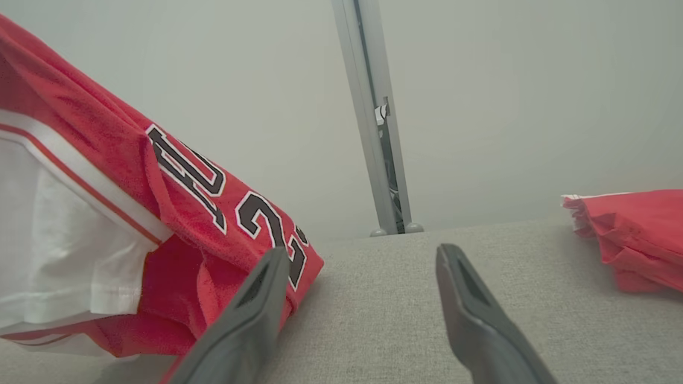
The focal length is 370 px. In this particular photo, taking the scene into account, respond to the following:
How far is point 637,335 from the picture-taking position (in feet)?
0.743

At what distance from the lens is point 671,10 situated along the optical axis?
0.550 metres

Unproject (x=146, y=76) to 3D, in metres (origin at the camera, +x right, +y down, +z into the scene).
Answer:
(-0.381, -0.225, 0.747)

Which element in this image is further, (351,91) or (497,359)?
(351,91)

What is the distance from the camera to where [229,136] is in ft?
2.501

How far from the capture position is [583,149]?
0.647 m

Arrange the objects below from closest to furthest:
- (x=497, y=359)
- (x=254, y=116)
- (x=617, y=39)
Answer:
(x=497, y=359) < (x=617, y=39) < (x=254, y=116)

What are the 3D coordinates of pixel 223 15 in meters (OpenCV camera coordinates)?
(-0.208, -0.312, 0.682)

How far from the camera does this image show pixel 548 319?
258mm

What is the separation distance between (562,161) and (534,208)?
0.100 m

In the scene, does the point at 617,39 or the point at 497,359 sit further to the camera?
the point at 617,39

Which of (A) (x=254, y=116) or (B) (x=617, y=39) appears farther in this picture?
(A) (x=254, y=116)

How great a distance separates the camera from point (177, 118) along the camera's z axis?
769 millimetres

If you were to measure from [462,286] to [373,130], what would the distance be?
64.6 centimetres

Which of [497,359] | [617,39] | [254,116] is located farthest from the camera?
[254,116]

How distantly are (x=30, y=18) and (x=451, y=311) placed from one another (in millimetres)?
982

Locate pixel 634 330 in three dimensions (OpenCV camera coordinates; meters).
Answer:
(0.199, 0.094, 0.230)

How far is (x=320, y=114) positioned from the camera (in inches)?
28.11

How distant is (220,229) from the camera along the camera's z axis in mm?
244

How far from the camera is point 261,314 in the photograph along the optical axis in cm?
8.1

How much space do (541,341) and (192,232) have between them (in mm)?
246

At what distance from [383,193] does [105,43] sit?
60.9 cm

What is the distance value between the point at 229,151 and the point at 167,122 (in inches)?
5.34
